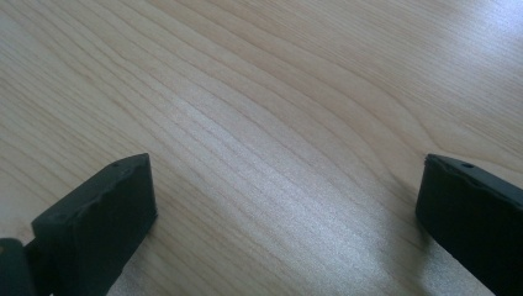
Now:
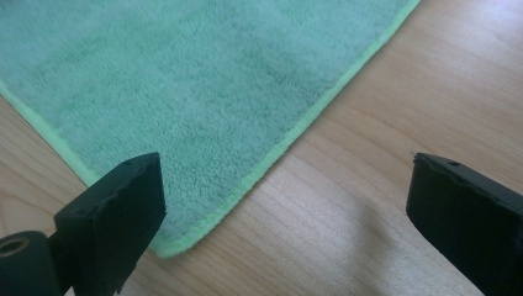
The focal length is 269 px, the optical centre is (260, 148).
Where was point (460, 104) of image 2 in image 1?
[436, 57]
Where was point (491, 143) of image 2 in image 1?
[465, 97]
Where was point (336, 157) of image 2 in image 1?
[295, 102]
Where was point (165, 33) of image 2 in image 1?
out of view
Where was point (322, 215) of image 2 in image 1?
[272, 158]
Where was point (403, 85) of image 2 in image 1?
[377, 36]
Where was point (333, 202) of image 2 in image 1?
[286, 146]
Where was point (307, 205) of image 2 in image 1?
[257, 147]
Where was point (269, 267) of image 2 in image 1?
[206, 207]
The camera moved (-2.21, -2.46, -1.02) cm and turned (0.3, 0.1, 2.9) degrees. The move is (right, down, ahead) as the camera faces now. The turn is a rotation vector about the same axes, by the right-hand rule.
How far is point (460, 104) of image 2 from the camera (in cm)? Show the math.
In image 1: (436, 57)
Lens distortion: small
Without the rotation = (436, 57) rotated by (-0.3, -0.1, -2.9) degrees = (430, 50)
Parallax in y = 50 - 104 = -54 px
Pixels from centre = 50 - 148 = -98 px
Depth = (focal length * move down - pixels from centre * move ahead) / parallax = (269 * (-2.46) - (-98) * (-1.02)) / (-54) = (-661.74 - 99.96) / (-54) = -761.7 / (-54) = 14.1 cm
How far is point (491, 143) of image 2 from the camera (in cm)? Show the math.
In image 1: (465, 97)
Lens distortion: small
Without the rotation = (465, 97) rotated by (-0.3, -0.1, -2.9) degrees = (461, 88)
Parallax in y = 88 - 143 = -55 px
Pixels from centre = 88 - 148 = -60 px
Depth = (focal length * move down - pixels from centre * move ahead) / parallax = (269 * (-2.46) - (-60) * (-1.02)) / (-55) = (-661.74 - 61.2) / (-55) = -722.94 / (-55) = 13.1 cm
